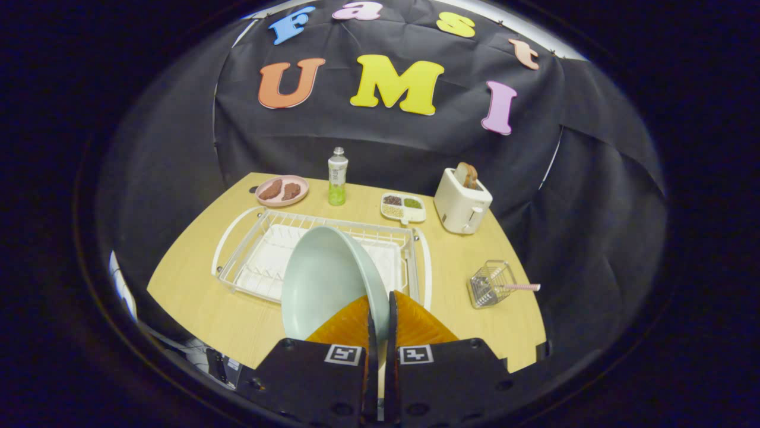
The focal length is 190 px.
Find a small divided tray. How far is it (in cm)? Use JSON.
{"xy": [403, 207], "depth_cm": 66.5}
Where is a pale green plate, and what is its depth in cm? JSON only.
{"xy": [323, 279], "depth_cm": 22.0}
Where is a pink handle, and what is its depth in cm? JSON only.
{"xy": [524, 287], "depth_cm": 27.7}
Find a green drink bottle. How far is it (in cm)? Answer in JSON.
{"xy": [337, 176], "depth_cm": 56.7}
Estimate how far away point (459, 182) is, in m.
0.585
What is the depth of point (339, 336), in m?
0.083
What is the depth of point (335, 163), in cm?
53.4
